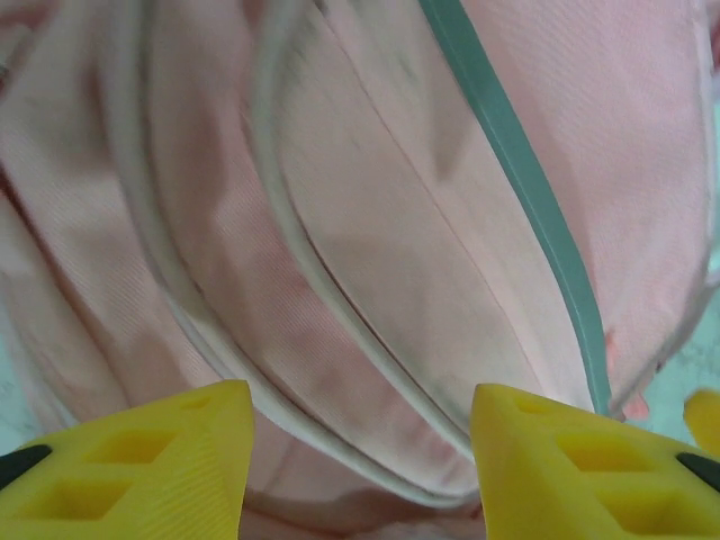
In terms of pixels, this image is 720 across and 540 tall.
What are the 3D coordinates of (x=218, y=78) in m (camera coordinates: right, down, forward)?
(-0.036, -0.049, 0.114)

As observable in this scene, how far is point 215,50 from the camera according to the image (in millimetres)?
112

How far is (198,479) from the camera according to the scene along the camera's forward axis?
66mm

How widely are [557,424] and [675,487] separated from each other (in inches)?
0.69

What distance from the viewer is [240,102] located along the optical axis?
0.377 feet

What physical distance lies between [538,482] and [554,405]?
0.021 meters

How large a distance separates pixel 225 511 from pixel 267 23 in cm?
11.1

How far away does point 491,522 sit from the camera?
0.272 ft

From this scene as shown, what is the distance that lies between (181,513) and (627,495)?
0.060 meters

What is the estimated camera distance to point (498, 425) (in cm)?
7.8

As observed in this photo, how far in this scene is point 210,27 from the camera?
111 millimetres

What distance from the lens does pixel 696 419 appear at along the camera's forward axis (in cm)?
20.6

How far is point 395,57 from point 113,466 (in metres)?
0.111

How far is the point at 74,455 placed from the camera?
6.2 centimetres

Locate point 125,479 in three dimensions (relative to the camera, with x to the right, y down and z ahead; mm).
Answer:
(-31, 28, 58)

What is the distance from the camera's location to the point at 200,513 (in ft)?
0.220

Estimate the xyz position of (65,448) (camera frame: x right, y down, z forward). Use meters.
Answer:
(-0.043, 0.027, 0.064)
